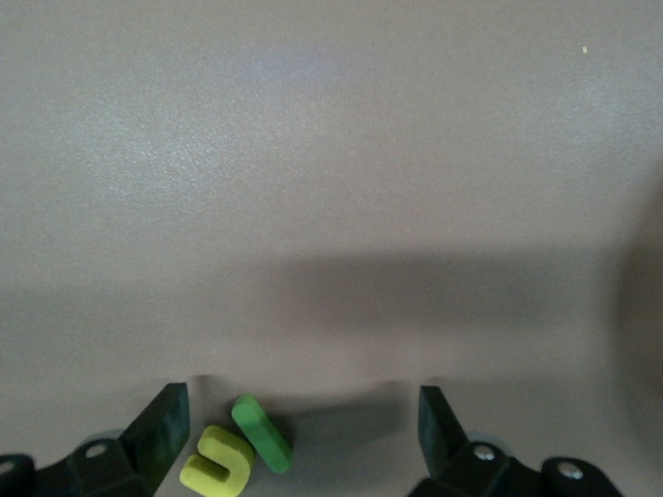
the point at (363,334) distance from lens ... 16 cm
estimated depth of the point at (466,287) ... 15 cm
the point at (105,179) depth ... 15 cm
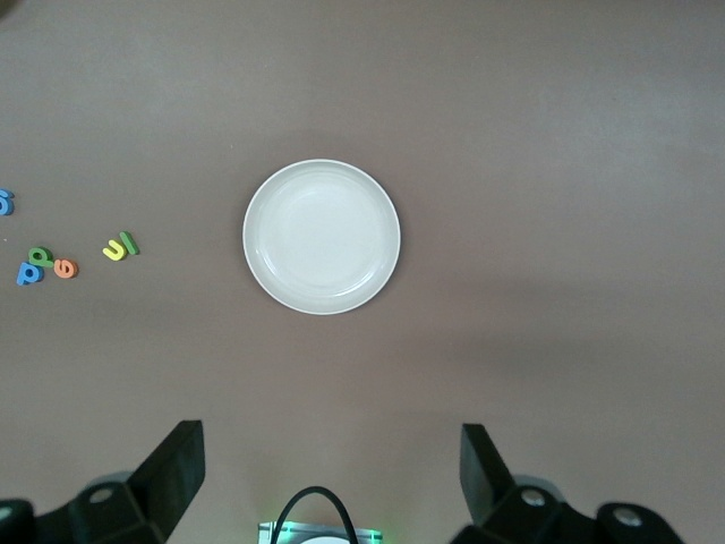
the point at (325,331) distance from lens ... 61 cm
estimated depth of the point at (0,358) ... 62 cm
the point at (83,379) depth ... 63 cm
